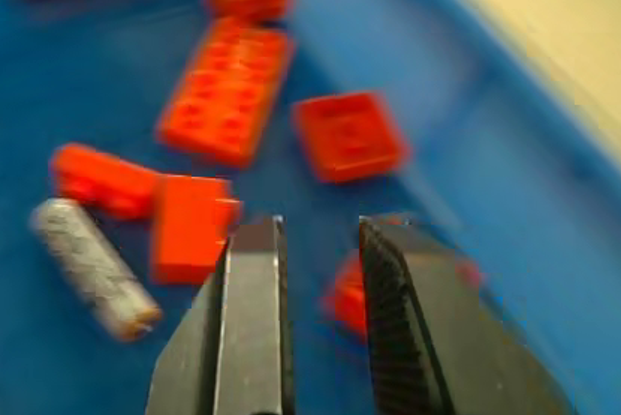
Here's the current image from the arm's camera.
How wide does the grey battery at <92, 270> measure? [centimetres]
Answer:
The grey battery at <92, 270>: about 1.7 centimetres.
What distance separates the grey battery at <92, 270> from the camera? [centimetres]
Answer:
Looks like 17.1 centimetres.
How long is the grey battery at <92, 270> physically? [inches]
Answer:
That's around 2.0 inches.
